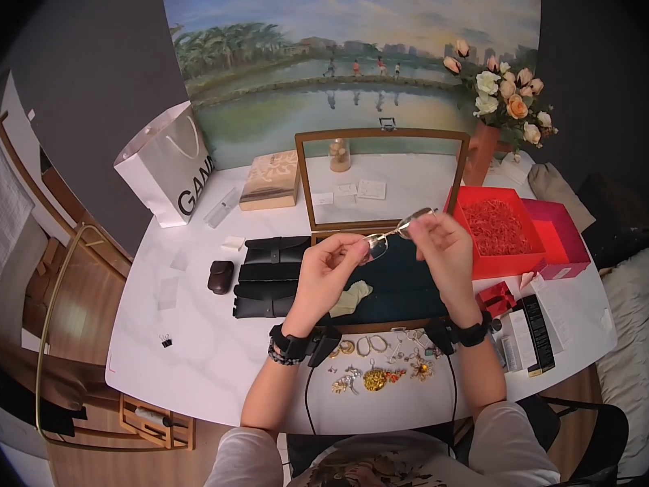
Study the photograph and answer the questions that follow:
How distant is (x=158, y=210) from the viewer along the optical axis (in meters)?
0.709

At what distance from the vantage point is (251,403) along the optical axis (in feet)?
1.059

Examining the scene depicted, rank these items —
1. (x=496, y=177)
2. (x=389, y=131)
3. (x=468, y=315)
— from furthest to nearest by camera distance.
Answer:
(x=496, y=177)
(x=389, y=131)
(x=468, y=315)

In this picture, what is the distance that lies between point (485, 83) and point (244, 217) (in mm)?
752

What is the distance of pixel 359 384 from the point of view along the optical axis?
42.0 cm

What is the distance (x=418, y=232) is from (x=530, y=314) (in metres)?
0.406

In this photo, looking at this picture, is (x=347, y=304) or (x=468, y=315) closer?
(x=468, y=315)

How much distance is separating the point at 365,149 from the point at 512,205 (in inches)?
20.71

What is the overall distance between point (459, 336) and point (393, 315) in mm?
195

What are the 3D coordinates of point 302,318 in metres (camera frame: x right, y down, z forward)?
(-0.029, 0.098, 0.314)

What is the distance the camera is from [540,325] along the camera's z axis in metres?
0.381

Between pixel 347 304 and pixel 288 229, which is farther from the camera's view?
pixel 288 229

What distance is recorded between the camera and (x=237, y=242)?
662 mm

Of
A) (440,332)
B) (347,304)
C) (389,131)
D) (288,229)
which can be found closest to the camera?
(440,332)

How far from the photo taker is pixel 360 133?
17.04 inches

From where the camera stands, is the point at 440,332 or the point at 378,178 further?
the point at 378,178

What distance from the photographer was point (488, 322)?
0.283 meters

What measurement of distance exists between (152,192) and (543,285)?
1123 millimetres

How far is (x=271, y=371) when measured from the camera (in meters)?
0.319

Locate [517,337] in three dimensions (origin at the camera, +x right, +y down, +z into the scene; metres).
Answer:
(0.408, 0.194, 0.382)

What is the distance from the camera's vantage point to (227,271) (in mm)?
574

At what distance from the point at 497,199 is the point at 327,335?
1.982ft

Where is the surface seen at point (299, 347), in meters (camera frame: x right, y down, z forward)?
(-0.035, 0.143, 0.322)
